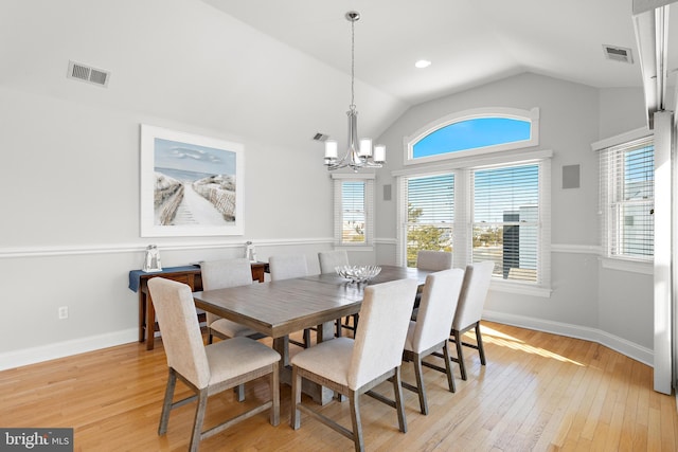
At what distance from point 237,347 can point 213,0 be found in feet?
9.40

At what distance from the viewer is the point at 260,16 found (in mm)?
3193

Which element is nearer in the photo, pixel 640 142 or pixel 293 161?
pixel 640 142

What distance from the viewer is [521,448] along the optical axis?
2.01 meters

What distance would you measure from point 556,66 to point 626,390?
10.4 feet

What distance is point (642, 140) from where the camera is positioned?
331 cm

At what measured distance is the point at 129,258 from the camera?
12.4ft

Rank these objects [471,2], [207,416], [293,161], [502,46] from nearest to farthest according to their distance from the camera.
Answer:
[207,416]
[471,2]
[502,46]
[293,161]

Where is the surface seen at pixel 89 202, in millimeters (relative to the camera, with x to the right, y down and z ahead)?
(-2546, -238, 3479)

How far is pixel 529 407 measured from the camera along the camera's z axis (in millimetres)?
2467

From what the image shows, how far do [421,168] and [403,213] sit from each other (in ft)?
2.61

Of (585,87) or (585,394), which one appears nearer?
(585,394)

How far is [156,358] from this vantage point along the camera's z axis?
3.32 m

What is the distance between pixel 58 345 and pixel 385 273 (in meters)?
3.30

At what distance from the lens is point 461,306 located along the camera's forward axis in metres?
2.88

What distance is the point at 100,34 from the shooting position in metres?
2.94

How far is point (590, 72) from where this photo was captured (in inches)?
134

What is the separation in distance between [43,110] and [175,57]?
131cm

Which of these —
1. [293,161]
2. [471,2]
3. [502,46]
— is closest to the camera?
[471,2]

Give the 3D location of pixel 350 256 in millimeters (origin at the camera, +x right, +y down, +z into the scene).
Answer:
(197, 543, 6023)

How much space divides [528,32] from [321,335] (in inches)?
129

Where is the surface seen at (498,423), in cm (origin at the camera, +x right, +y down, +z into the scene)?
(105, 131, 225)

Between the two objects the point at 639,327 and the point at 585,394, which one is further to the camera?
the point at 639,327
